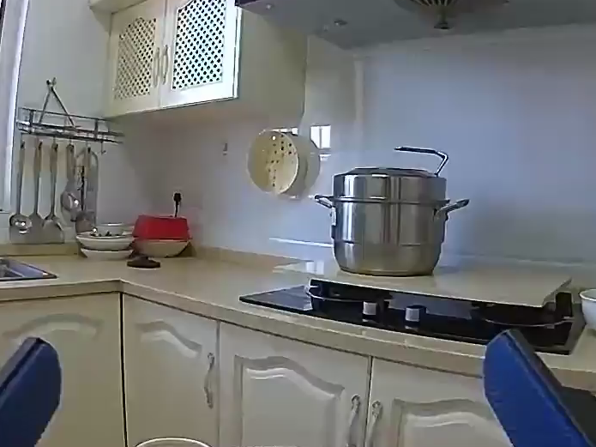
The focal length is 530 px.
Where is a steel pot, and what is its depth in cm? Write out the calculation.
Location: (390, 215)
Edge pixels: (333, 245), (445, 196)
Apparent size = sqrt((445 - 333)**2 + (245 - 196)**2) = 122 px
Actual size ~ 27.2 cm
Distance from the camera = focal length * actual size / apparent size = 530 * 27.2 / 122 = 118.2 cm
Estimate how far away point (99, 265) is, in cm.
161.2
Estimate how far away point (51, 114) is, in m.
1.775
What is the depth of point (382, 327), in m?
0.960
